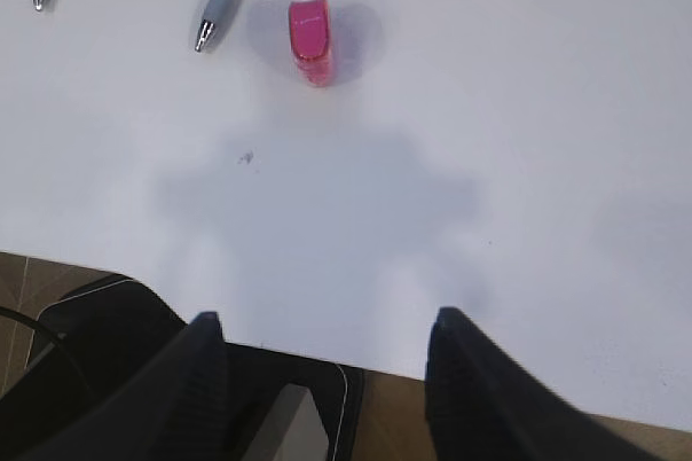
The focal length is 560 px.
What lateral and vertical jog brings the TCP onto the line toward the pink pencil sharpener at (x=311, y=37)? (Unit: m) Answer in a sentence.
Aligning the claw with the pink pencil sharpener at (x=311, y=37) in the end effector's frame takes 0.002 metres to the left and 0.037 metres up.

Measured only along the gripper's pointing direction, how far away from the fingertips is the pink pencil sharpener at (x=311, y=37)? (Unit: m) Answer in a sentence.
The remaining forward travel before the fingers are even with the pink pencil sharpener at (x=311, y=37) is 0.172 metres.

